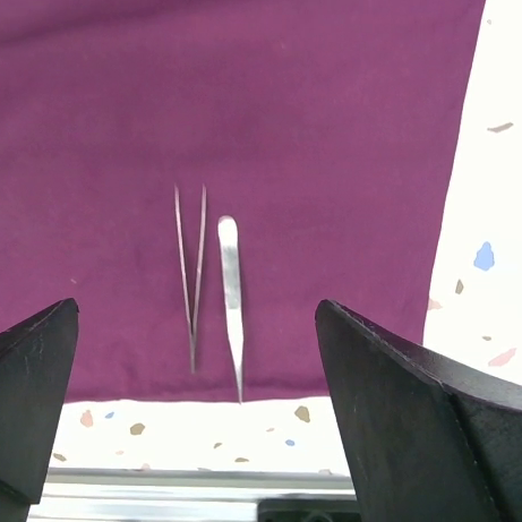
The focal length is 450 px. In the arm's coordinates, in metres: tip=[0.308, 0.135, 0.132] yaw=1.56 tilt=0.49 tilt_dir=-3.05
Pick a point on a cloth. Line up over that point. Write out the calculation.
Cloth: pixel (18, 122)
Going straight down, the gripper lands at: (209, 209)
Error right in the image: about -0.105 m
Error up in the image: about 0.050 m
Image right, in the arm's axes = (cos(yaw), sin(yaw)) = (cos(1.56), sin(1.56)) = (0.011, 1.000)
Image up, in the arm's axes = (-sin(yaw), cos(yaw)) = (-1.000, 0.011)
Move = error right * image right + error up * image up = -0.105 * (0.011, 1.000) + 0.050 * (-1.000, 0.011) = (-0.051, -0.104) m
New position = tip + move = (0.308, 0.135) + (-0.051, -0.104) = (0.257, 0.031) m
Distance to move = sqrt((-0.051)^2 + (-0.104)^2) = 0.116 m
Lined up before moving (within 0.02 m)? 0.116 >= 0.02, so no
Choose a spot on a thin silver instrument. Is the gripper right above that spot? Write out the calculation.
Thin silver instrument: pixel (228, 227)
Going straight down, the gripper lands at: (209, 209)
Error right in the image: about 0.010 m
Error up in the image: about -0.011 m
Image right, in the arm's axes = (cos(yaw), sin(yaw)) = (cos(1.56), sin(1.56)) = (0.011, 1.000)
Image up, in the arm's axes = (-sin(yaw), cos(yaw)) = (-1.000, 0.011)
Move = error right * image right + error up * image up = 0.010 * (0.011, 1.000) + (-0.011) * (-1.000, 0.011) = (0.011, 0.010) m
New position = tip + move = (0.308, 0.135) + (0.011, 0.010) = (0.319, 0.145) m
Distance to move = sqrt(0.011^2 + 0.010^2) = 0.015 m
Lined up (within 0.02 m)? 0.015 < 0.02, so yes
